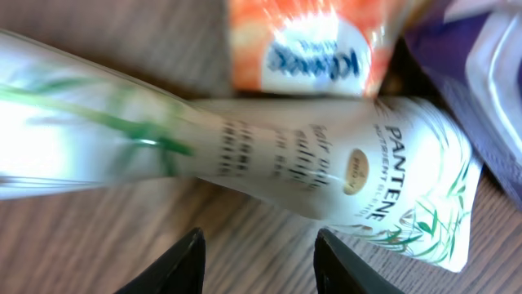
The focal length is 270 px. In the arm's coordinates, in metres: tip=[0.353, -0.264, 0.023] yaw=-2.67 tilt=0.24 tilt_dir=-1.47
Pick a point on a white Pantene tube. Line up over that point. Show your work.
White Pantene tube: at (327, 163)
Going straight down, the gripper lands at: (253, 209)
Error right in the picture: about 0.023 m
Error up in the picture: about 0.030 m
Picture right, in the arm's axes = (cos(yaw), sin(yaw)) = (cos(-2.67), sin(-2.67)) = (-0.891, -0.454)
Picture up, in the arm's axes = (-sin(yaw), cos(yaw)) = (0.454, -0.891)
Move = error right * picture right + error up * picture up = 0.023 * (-0.891, -0.454) + 0.030 * (0.454, -0.891) = (-0.007, -0.037) m
Goal = tip + move = (0.353, -0.264) + (-0.007, -0.037) = (0.346, -0.301) m
Distance to move = sqrt((-0.007)^2 + (-0.037)^2) = 0.038 m
Lined up before the move (within 0.02 m)? 0.038 >= 0.02, so no
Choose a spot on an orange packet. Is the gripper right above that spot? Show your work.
Orange packet: at (314, 45)
Going straight down, the gripper lands at: (253, 209)
Error right in the picture: about 0.019 m
Error up in the picture: about 0.069 m
Picture right, in the arm's axes = (cos(yaw), sin(yaw)) = (cos(-2.67), sin(-2.67)) = (-0.891, -0.454)
Picture up, in the arm's axes = (-sin(yaw), cos(yaw)) = (0.454, -0.891)
Move = error right * picture right + error up * picture up = 0.019 * (-0.891, -0.454) + 0.069 * (0.454, -0.891) = (0.014, -0.070) m
Goal = tip + move = (0.353, -0.264) + (0.014, -0.070) = (0.367, -0.334) m
Distance to move = sqrt(0.014^2 + (-0.070)^2) = 0.071 m
Lined up (within 0.02 m)? 0.071 >= 0.02, so no
